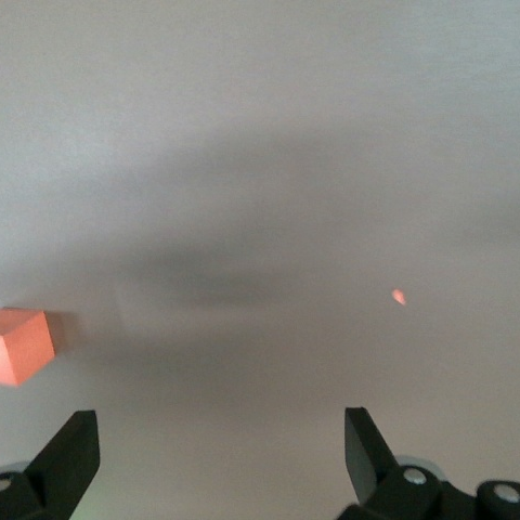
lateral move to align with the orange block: 23 cm left.
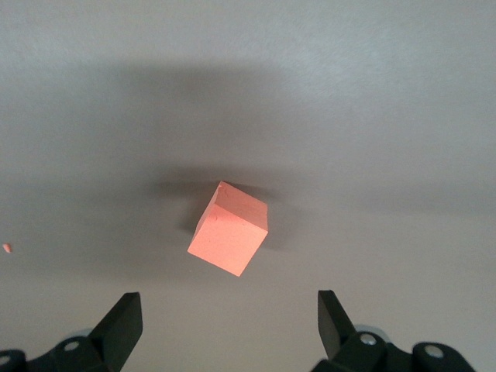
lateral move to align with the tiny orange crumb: 29 cm left.
